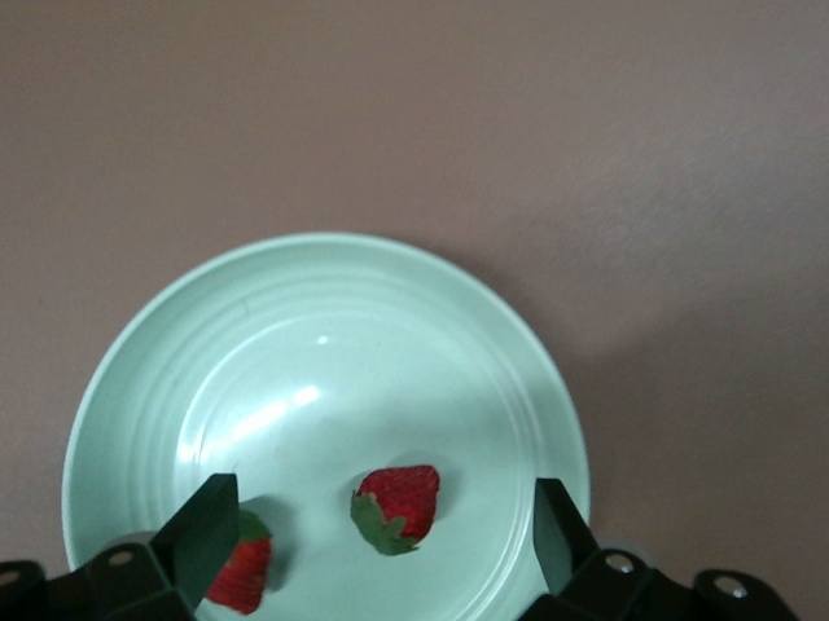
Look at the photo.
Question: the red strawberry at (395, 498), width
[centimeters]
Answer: About 3.1 cm, judging by the image.

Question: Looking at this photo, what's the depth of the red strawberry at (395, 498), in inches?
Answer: It's roughly 7.2 in from the lens.

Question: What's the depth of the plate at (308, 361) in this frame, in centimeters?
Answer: Roughly 21.2 cm from the viewpoint.

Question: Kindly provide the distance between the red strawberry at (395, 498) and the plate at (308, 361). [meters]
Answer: About 0.067 m apart.

